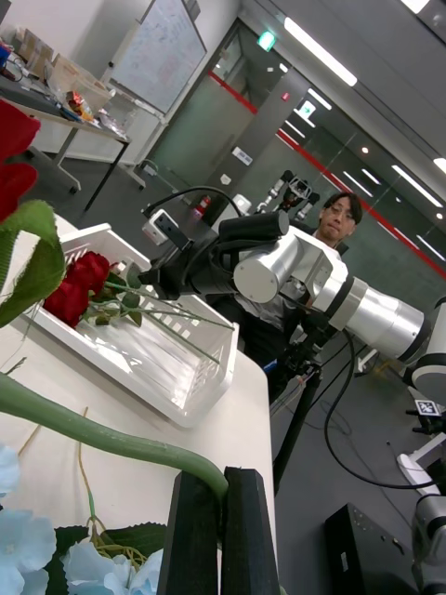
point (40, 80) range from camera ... 226.6cm.
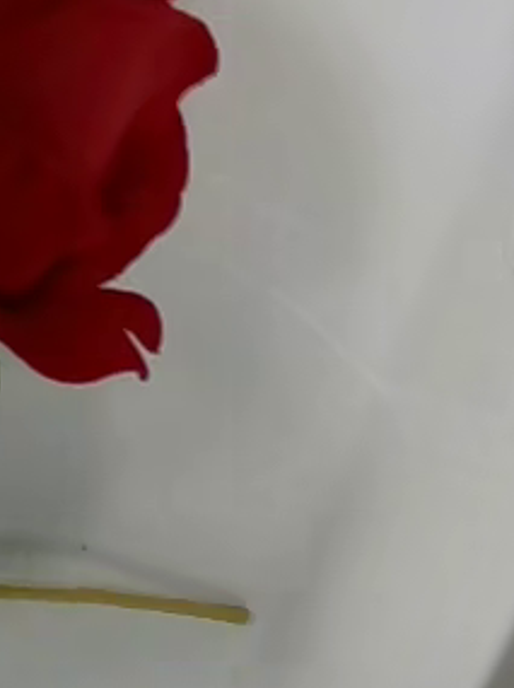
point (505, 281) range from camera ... 16.9cm.
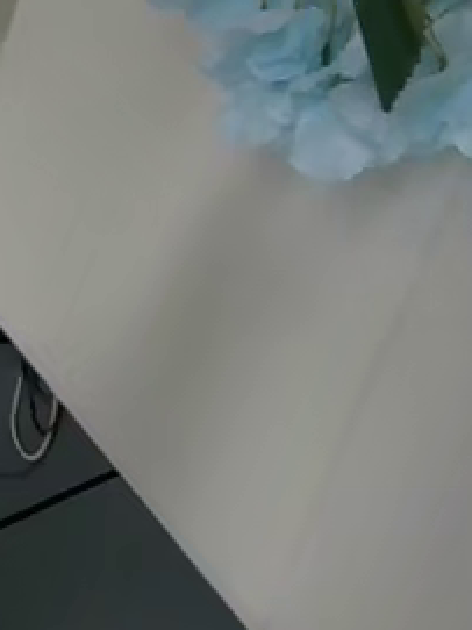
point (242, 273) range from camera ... 47.7cm.
